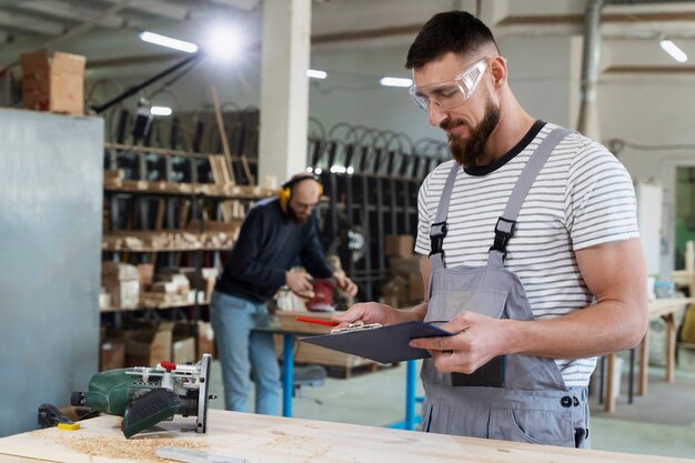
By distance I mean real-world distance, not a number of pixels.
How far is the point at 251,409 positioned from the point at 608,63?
8.60 meters

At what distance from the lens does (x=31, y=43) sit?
12742mm

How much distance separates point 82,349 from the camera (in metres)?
4.54

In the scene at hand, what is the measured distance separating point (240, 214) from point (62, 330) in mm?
3498

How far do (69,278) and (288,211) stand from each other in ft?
3.97

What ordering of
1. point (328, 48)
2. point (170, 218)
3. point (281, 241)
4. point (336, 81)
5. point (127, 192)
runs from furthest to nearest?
point (336, 81) > point (328, 48) > point (170, 218) > point (127, 192) > point (281, 241)

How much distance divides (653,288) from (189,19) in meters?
6.93

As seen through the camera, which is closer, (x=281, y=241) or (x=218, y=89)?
(x=281, y=241)

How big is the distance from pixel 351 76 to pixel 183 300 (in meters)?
6.98

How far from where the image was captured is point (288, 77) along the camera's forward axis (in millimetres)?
7258

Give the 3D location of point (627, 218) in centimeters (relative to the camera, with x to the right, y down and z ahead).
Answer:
(53, -3, 165)

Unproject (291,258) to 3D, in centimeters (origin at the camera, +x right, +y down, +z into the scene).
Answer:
(-32, 15, 498)

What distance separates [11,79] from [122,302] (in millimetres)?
1992

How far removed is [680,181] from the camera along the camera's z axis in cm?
1348

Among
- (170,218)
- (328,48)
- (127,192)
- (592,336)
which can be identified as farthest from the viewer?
(328,48)

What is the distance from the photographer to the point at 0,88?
4.77 metres

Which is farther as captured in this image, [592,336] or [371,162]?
[371,162]

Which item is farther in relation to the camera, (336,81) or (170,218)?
(336,81)

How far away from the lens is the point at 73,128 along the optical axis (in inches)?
175

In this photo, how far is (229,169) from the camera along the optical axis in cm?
836

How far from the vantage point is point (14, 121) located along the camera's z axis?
4195mm

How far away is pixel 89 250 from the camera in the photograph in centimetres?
457

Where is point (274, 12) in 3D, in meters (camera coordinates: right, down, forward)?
(-0.61, -1.85, 7.41)
